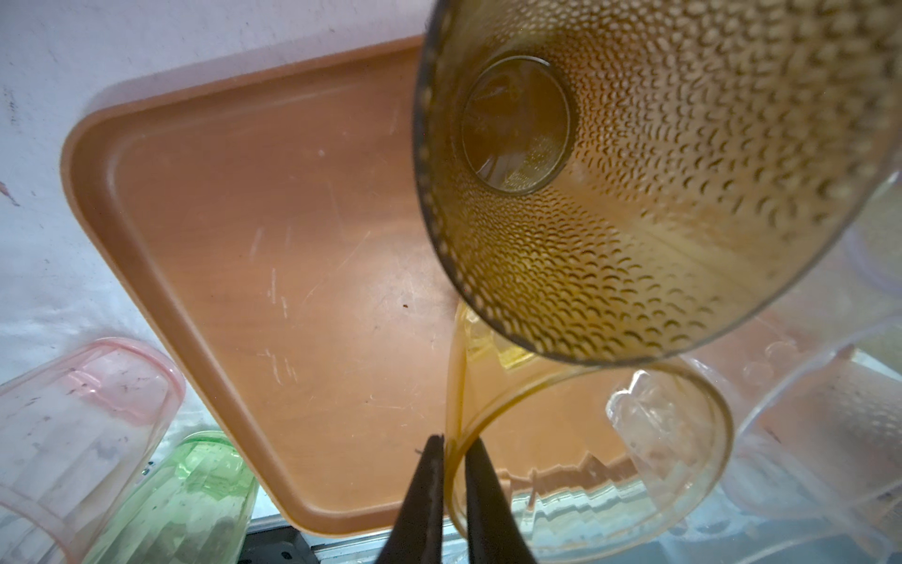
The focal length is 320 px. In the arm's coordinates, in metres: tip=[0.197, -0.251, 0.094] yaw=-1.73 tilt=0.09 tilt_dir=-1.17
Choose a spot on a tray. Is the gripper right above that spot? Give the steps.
Tray: pixel (242, 196)
Where the gripper would land: (438, 312)
Offset right in the picture ≈ -0.084 m
Offset up in the picture ≈ 0.058 m
Picture right, in the arm's axes = (cos(yaw), sin(yaw)) = (cos(-1.73), sin(-1.73)) = (-0.159, -0.987)
Picture up, in the arm's axes = (-sin(yaw), cos(yaw)) = (0.987, -0.159)
Move = offset right × picture right + offset up × picture up = -0.084 × (-0.159, -0.987) + 0.058 × (0.987, -0.159) = (0.071, 0.074) m
Target = tip + move = (0.197, -0.251) + (0.071, 0.074) = (0.268, -0.177) m
Length of the move = √(0.071² + 0.074²) = 0.103 m
Lined up (within 0.02 m)? 0.103 ≥ 0.02, so no
